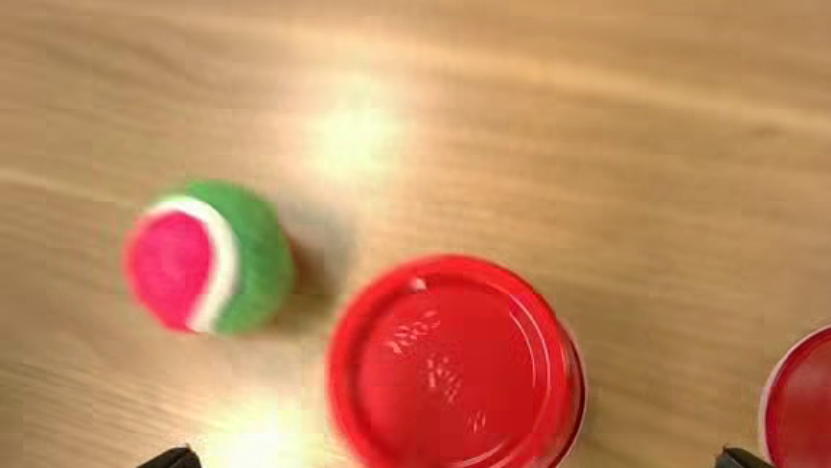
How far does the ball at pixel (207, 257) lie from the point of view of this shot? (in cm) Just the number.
21.3
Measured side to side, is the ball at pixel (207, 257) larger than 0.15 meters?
No.
